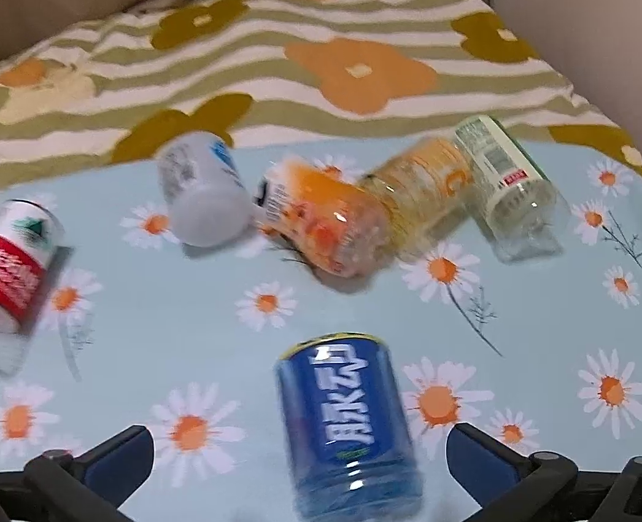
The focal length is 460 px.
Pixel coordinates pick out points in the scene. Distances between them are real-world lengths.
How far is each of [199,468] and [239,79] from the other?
2.273 feet

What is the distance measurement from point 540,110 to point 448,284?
21.29 inches

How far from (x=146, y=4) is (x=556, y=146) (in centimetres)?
119.5

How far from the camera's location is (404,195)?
29.6 centimetres

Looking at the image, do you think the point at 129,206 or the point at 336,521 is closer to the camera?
the point at 336,521

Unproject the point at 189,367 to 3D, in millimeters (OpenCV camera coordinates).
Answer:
(-85, 67, 280)

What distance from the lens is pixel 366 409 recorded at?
202mm

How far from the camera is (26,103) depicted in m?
0.809

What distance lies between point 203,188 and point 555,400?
10.85 inches

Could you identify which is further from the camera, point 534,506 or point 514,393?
point 514,393

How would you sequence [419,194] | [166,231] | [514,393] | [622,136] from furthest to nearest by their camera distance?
[622,136] → [166,231] → [419,194] → [514,393]

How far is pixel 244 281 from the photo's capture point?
320 millimetres

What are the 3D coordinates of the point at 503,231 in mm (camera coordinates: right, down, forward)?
(137, -25, 325)

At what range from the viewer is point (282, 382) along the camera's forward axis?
0.752 feet

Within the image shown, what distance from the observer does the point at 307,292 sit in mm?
313

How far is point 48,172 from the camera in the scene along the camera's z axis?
71.7cm

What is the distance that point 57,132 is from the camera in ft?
2.537

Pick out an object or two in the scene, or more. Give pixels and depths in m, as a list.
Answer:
- daisy-print table [585, 318]: 0.301 m
- blue-labelled cup [345, 427]: 0.196 m
- striped floral blanket [309, 53]: 0.839 m
